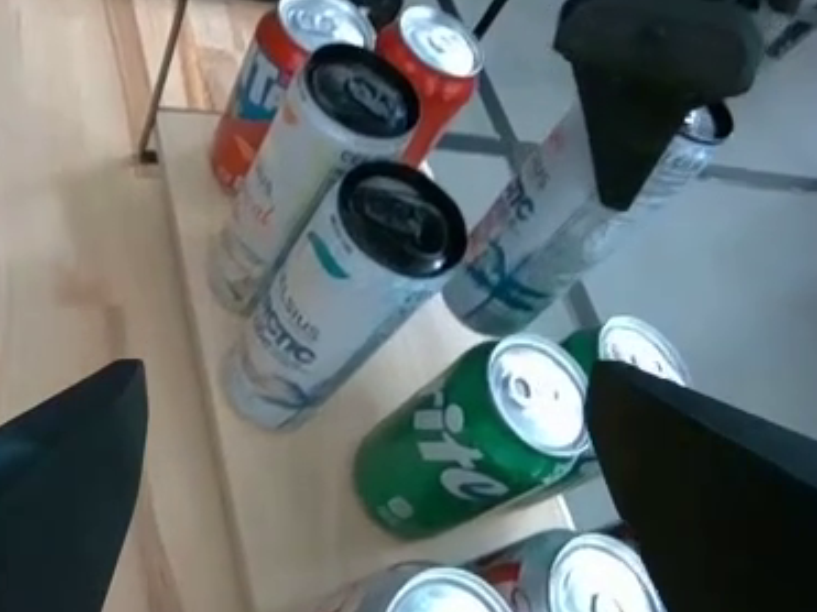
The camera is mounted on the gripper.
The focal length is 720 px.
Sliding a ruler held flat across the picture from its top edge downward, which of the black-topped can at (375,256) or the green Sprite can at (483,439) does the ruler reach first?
The black-topped can
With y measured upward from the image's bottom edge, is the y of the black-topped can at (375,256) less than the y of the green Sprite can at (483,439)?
No
